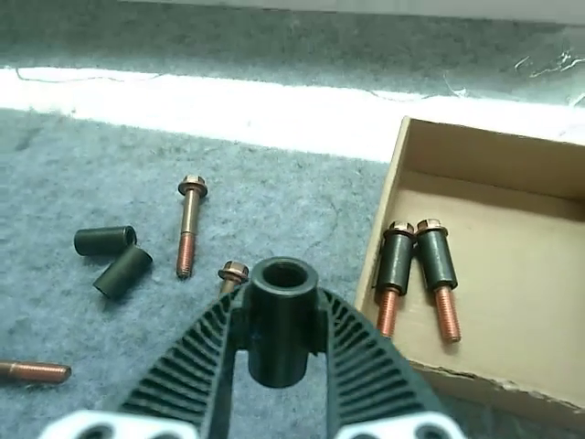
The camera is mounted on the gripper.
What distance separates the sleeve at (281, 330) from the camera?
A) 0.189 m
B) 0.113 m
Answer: B
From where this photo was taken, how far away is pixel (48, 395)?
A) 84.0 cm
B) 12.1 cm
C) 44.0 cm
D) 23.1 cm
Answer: D
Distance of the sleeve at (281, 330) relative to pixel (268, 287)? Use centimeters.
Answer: 1.3 cm.
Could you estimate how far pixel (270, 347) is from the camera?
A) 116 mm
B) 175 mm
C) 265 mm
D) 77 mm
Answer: A
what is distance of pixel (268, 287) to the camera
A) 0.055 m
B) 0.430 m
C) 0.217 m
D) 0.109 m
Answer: D
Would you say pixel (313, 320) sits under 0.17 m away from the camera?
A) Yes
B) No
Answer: A
